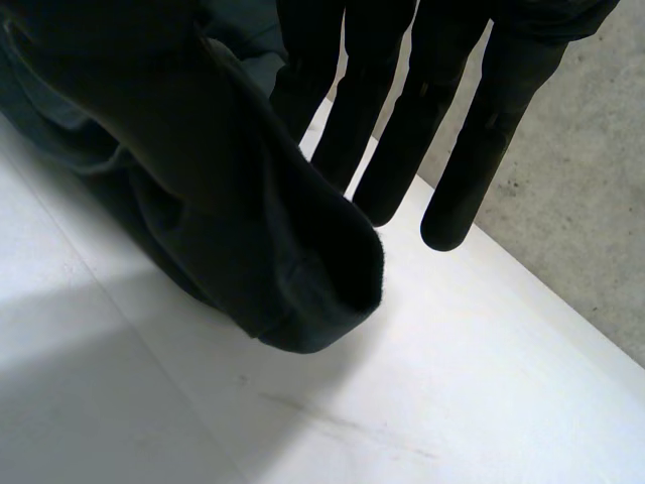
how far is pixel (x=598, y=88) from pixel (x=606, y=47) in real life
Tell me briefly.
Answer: Going straight from pixel (x=606, y=47) to pixel (x=598, y=88) covers 4.7cm.
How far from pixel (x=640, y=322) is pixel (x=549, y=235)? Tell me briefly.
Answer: The direct distance between pixel (x=549, y=235) and pixel (x=640, y=322) works out to 15.1cm.
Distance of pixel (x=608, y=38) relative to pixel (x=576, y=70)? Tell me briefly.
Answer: The distance of pixel (x=576, y=70) from pixel (x=608, y=38) is about 4.3cm.
